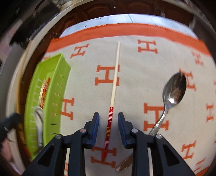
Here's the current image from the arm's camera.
[request] How much distance separates the camera from the red-striped pale chopstick @ (114, 86)? Tell me briefly.
[reply] Estimated at 144 mm.
[request] Range to pixel (173, 67)? Tell me briefly.
[reply] Looks like 126 mm.
[request] Less than 80 mm from the camera: is that where the cream cloth @ (135, 81) is? (yes/no)
[reply] No.
[request] Distance, the cream cloth @ (135, 81) to the red-striped pale chopstick @ (114, 86)? Tell me briefly.
[reply] Just about 38 mm.
[request] Who's farther from the camera here, pixel (94, 73) or pixel (111, 153)? Tell me briefly.
[reply] Pixel (94, 73), I'd say.
[request] Check whether the distance from the camera to pixel (84, 116) is below 210 mm. (yes/no)
[reply] Yes.
[request] Any idea how far pixel (173, 67) is from pixel (84, 116)? Tell me briefly.
[reply] approx 203 mm
[request] Is the gap between the camera and pixel (108, 81) smaller than 70 mm? (yes/no)
[reply] No.
